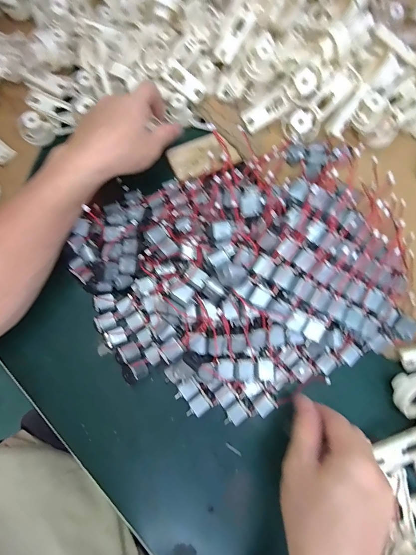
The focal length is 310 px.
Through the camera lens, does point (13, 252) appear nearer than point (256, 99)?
Yes

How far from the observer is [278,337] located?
1.013ft

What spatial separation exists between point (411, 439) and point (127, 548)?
0.341 meters

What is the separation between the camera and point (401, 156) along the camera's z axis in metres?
0.390

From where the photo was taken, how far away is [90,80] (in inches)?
15.60

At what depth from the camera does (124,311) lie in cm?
32.7

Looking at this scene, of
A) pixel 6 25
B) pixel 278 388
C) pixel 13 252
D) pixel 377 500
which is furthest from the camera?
pixel 6 25

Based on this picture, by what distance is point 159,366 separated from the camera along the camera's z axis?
326 millimetres

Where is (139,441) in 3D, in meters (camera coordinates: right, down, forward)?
(-0.069, 0.166, 0.314)

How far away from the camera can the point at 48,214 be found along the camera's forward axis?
0.932ft

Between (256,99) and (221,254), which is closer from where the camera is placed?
(221,254)

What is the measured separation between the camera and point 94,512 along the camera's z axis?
355 mm

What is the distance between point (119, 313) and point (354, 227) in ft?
0.813

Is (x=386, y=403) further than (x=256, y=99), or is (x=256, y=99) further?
(x=256, y=99)

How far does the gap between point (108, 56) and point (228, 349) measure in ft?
1.249

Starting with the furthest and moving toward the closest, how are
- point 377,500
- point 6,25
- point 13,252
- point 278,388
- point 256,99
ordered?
point 6,25 > point 256,99 > point 278,388 > point 13,252 > point 377,500

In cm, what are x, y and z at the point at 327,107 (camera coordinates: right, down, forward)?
(13.7, -19.6, 35.8)

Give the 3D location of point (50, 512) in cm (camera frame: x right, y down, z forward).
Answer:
(-16.2, 24.2, 32.0)

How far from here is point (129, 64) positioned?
1.283ft

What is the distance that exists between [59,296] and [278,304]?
0.781 ft

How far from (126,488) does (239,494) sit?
11.0cm

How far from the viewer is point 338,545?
0.194 m

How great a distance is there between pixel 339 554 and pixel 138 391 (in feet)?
0.690
